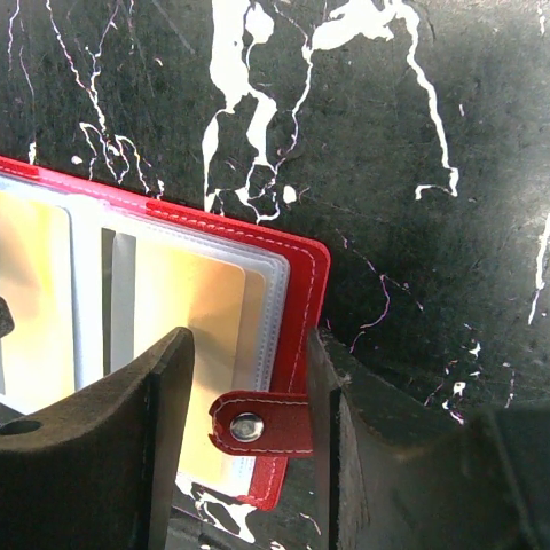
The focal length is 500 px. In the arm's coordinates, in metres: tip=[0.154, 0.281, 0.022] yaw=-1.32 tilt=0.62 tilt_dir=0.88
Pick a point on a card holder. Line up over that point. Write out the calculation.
Card holder: at (111, 264)
Spot straight below the gripper: (250, 334)
Gap right in the image ~ -0.050 m
Gap up in the image ~ 0.016 m
Image right, in the arm's axes = (cos(yaw), sin(yaw)) = (cos(-1.32), sin(-1.32)) = (0.248, -0.969)
Image up, in the arm's axes = (-sin(yaw), cos(yaw)) = (0.969, 0.248)
Move = gap right * image right + gap up * image up = -0.050 * (0.248, -0.969) + 0.016 * (0.969, 0.248) = (0.003, 0.052) m
Target = tip + move = (0.154, 0.281) + (0.003, 0.052) = (0.157, 0.333) m
Length of the move = sqrt(0.003**2 + 0.052**2) = 0.052 m
Lined up before moving (within 0.02 m)? 0.052 >= 0.02, so no
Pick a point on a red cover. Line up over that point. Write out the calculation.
Red cover: at (306, 254)
Spot straight below the gripper: (250, 334)
Gap right in the image ~ 0.016 m
Gap up in the image ~ 0.026 m
Image right, in the arm's axes = (cos(yaw), sin(yaw)) = (cos(-1.32), sin(-1.32)) = (0.248, -0.969)
Image up, in the arm's axes = (-sin(yaw), cos(yaw)) = (0.969, 0.248)
Move = gap right * image right + gap up * image up = 0.016 * (0.248, -0.969) + 0.026 * (0.969, 0.248) = (0.029, -0.009) m
Target = tip + move = (0.154, 0.281) + (0.029, -0.009) = (0.183, 0.272) m
Length of the move = sqrt(0.029**2 + (-0.009)**2) = 0.030 m
Lined up before moving (within 0.02 m)? 0.030 >= 0.02, so no
